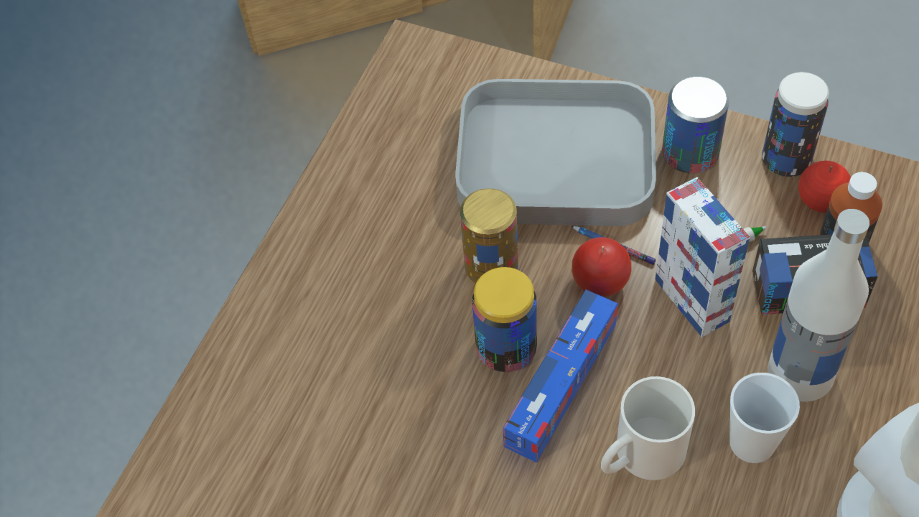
> Which is closer: the tray at pixel (560,149), the jar at pixel (505,319)?
A) the tray
B) the jar
B
> Which is closer: the spot at pixel (682,111), the spot at pixel (278,30)?
A) the spot at pixel (278,30)
B) the spot at pixel (682,111)
B
> Which is closer: the spot at pixel (786,309), the spot at pixel (660,87)?
A) the spot at pixel (660,87)
B) the spot at pixel (786,309)
B
> Which is closer: the spot at pixel (512,49), the can at pixel (488,232)?
A) the spot at pixel (512,49)
B) the can at pixel (488,232)
B
> Which is closer: the spot at pixel (184,238), the mug at pixel (653,420)?
A) the spot at pixel (184,238)
B) the mug at pixel (653,420)
B
> 0.8 metres — is the spot at pixel (680,278) closer than that to the camera?
A) Yes
B) No
B
> Please give distance of the mug at pixel (653,420) from the can at pixel (488,232).
A) 0.28 metres
B) 0.49 metres
A
> I'd like to know the distance between the tray at pixel (560,149) and the jar at pixel (505,319).
A) 0.16 metres
B) 0.03 metres
C) 0.07 metres
D) 0.36 metres
D
